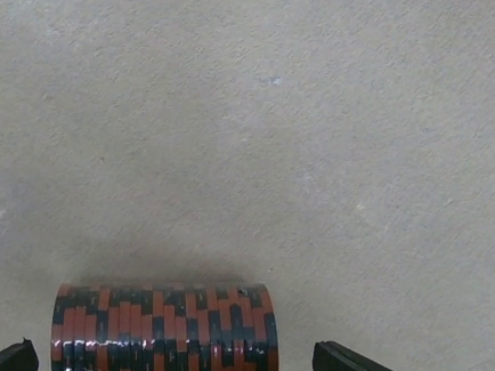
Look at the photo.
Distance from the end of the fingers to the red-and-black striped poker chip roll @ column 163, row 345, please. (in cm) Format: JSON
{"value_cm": 0.4}
